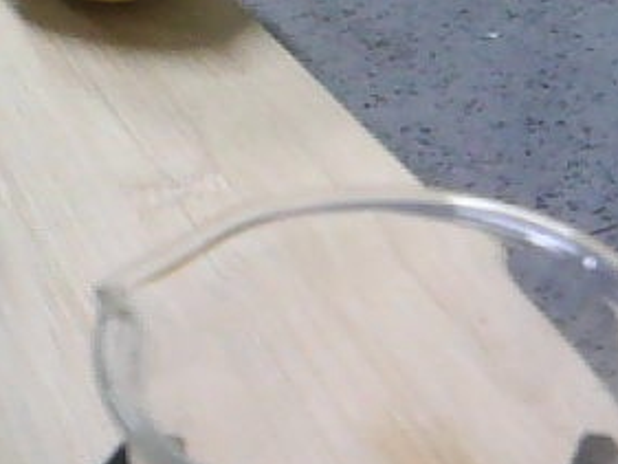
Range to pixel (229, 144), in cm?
Around 23.8cm.
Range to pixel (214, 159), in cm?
Around 23.3cm.
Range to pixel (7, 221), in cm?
Around 21.4cm.
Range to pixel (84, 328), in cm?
Around 19.0cm.
